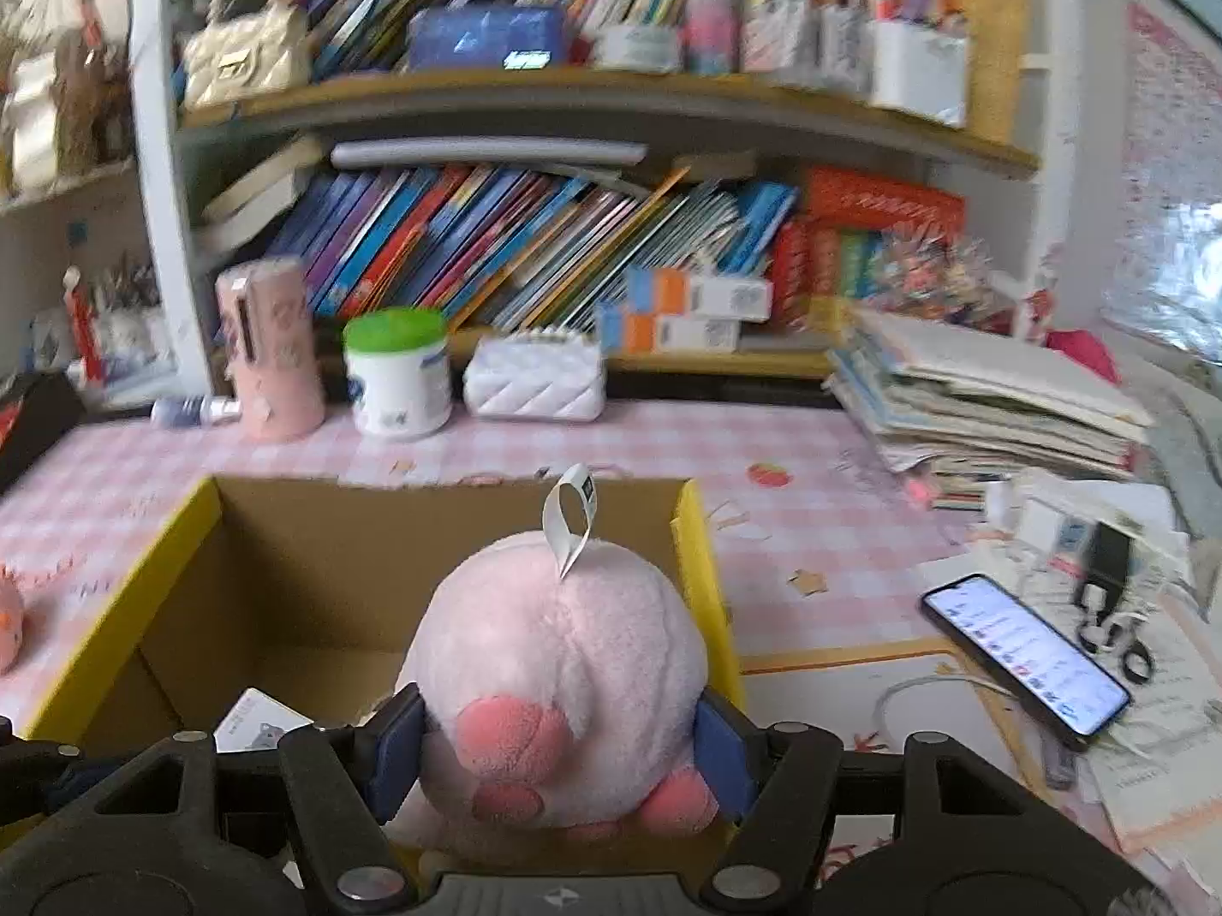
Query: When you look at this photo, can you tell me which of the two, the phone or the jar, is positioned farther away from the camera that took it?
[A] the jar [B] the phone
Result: A
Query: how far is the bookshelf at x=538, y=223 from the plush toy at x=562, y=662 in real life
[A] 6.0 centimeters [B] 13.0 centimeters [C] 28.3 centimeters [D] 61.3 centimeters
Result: D
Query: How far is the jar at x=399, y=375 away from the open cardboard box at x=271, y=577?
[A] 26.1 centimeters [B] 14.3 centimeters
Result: A
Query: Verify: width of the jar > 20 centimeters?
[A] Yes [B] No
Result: B
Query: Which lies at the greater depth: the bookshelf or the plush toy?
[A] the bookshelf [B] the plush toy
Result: A
